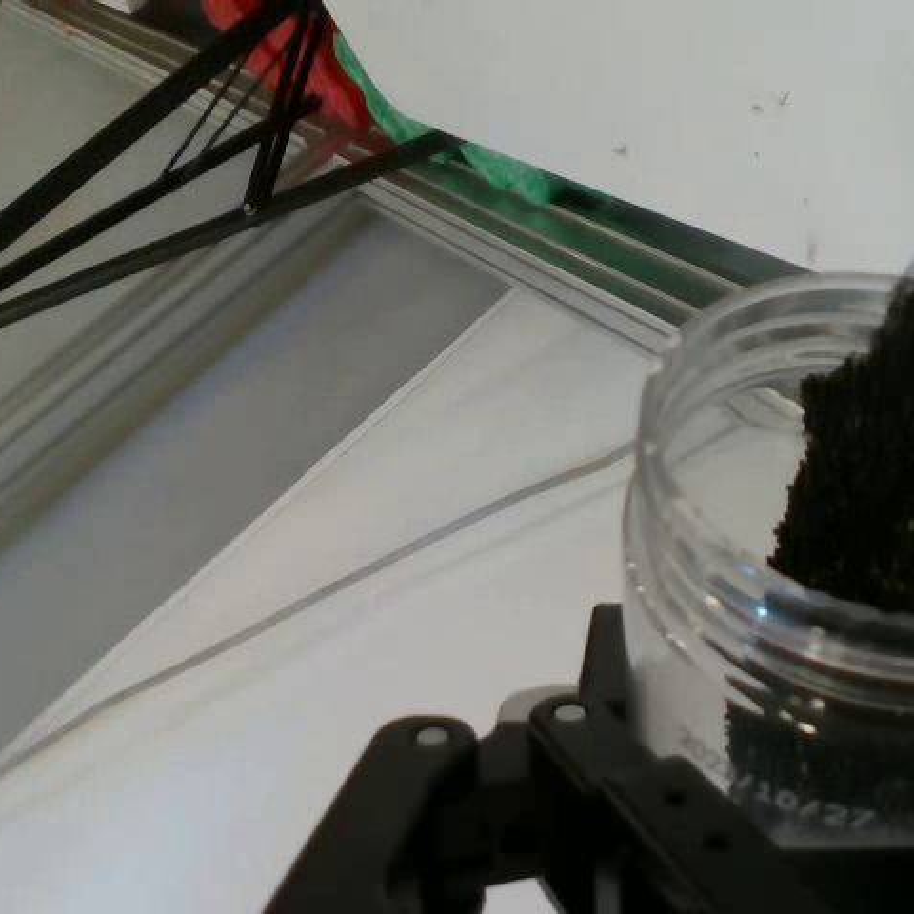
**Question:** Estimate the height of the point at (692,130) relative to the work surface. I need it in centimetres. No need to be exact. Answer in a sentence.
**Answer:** It's 0 cm up.

